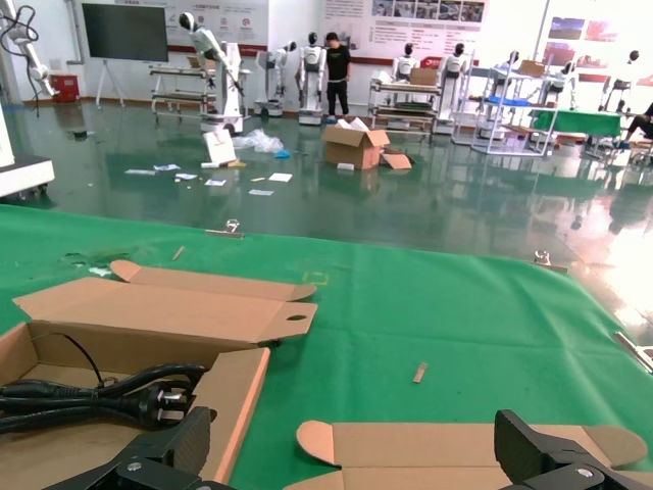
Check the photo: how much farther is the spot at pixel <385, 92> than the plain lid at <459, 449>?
about 502 cm

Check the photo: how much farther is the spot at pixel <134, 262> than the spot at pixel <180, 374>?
about 26 cm

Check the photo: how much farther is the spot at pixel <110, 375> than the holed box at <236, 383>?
about 7 cm

